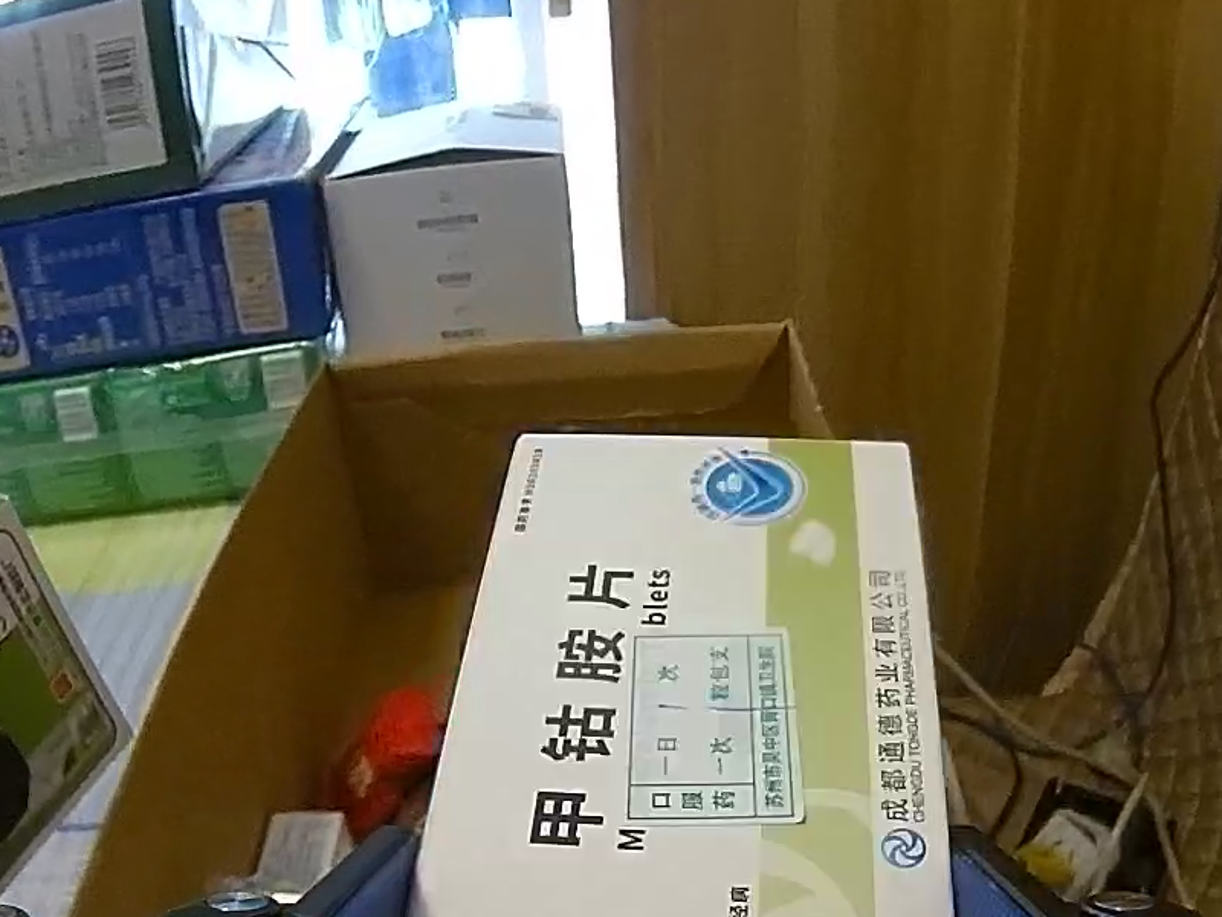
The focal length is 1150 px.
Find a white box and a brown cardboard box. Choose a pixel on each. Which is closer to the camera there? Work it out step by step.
White box: at (446, 208), depth ≈ 57.0 cm
Brown cardboard box: at (336, 595), depth ≈ 48.3 cm
Depths: 48.3 < 57.0
Answer: brown cardboard box
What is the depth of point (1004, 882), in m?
0.113
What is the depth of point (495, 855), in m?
0.128
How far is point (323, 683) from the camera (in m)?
0.449
